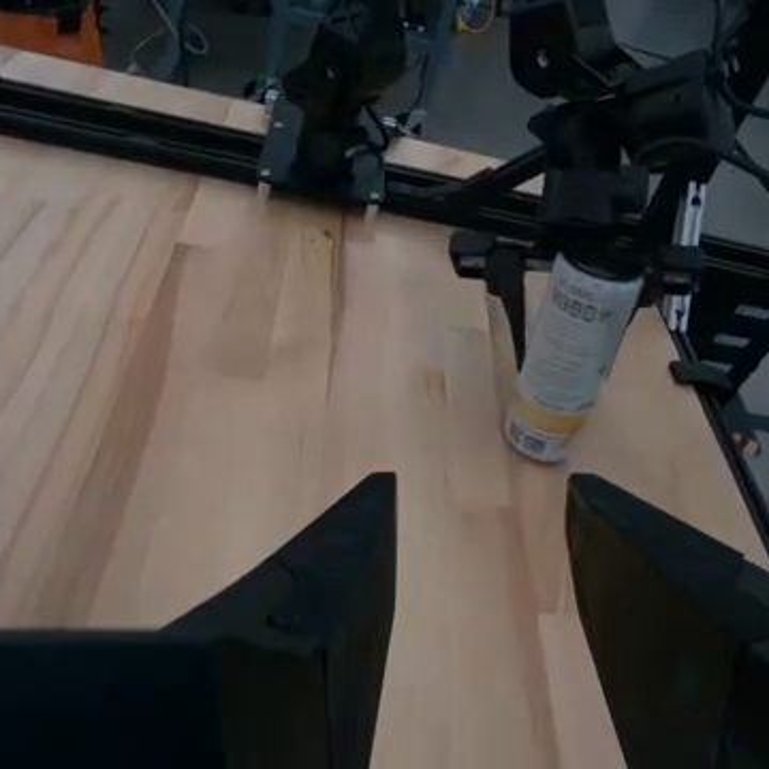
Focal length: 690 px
check: width of the white can located at (586, 310) < 1 inch?

nope

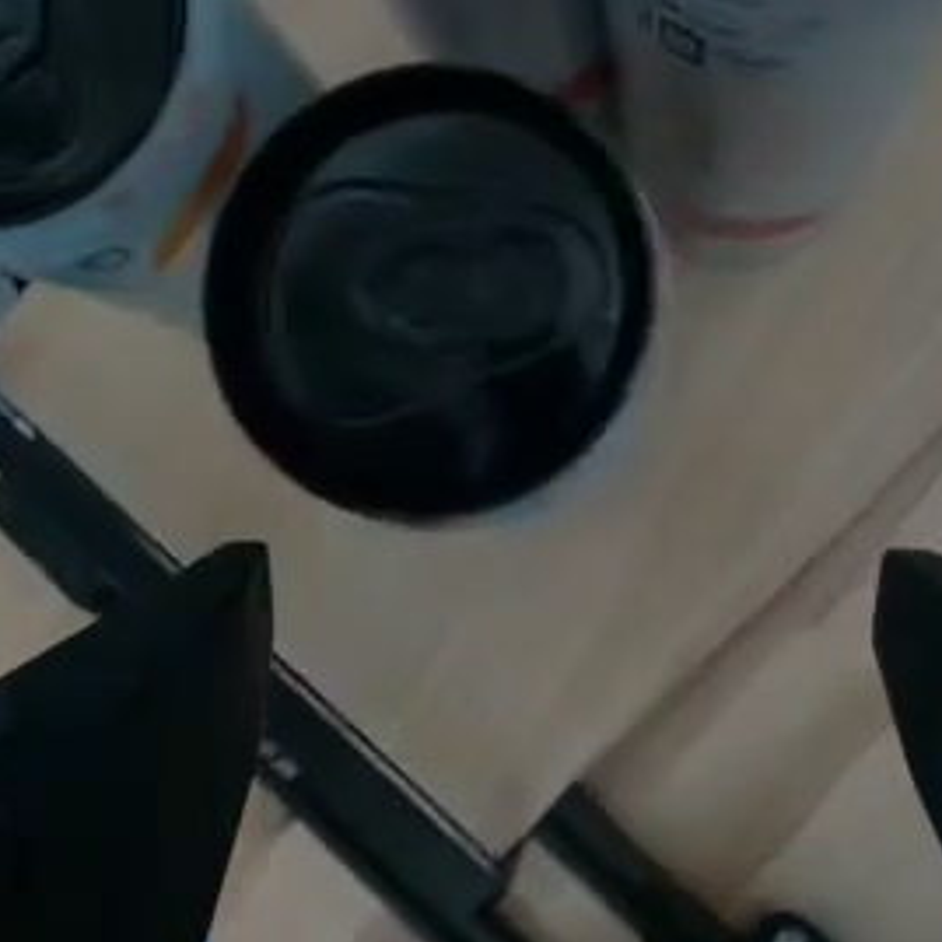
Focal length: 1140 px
check: width of the black-topped can located at (435, 239) < 3.1 inches?

yep

